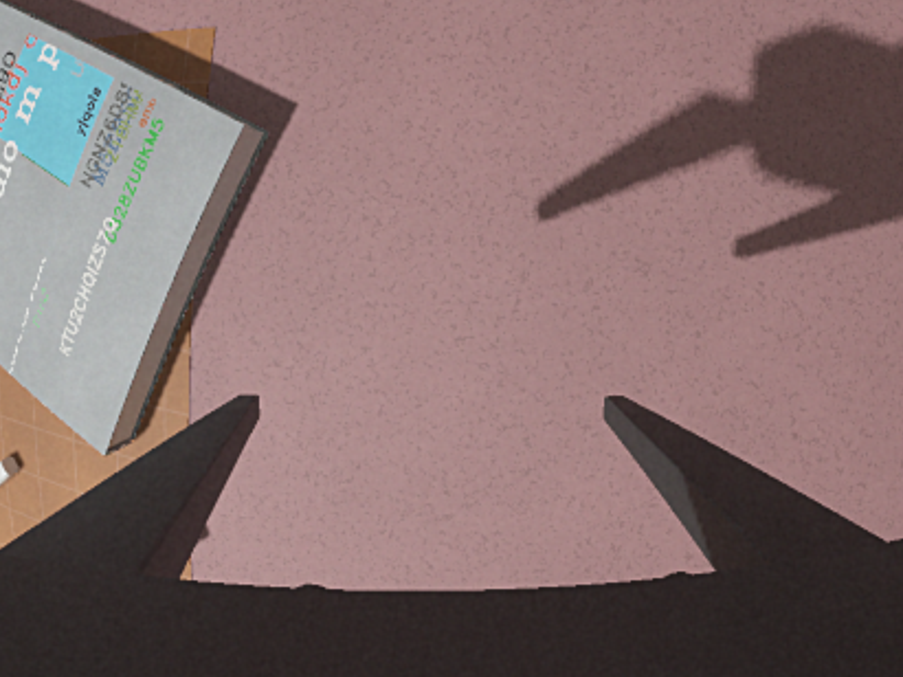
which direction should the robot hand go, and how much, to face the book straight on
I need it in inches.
Move 6.5 inches to the left and 1.9 inches up to align with the book.
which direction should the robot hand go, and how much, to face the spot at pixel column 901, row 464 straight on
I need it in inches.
Move 8.1 inches to the right and 2.0 inches down to align with the spot at pixel column 901, row 464.
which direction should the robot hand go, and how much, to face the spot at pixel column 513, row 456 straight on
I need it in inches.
Move 1.5 inches to the right and 2.1 inches down to align with the spot at pixel column 513, row 456.
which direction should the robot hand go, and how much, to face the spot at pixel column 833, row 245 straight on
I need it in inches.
Move 6.3 inches to the right and 1.5 inches up to align with the spot at pixel column 833, row 245.
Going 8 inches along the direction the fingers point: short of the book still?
Nope.
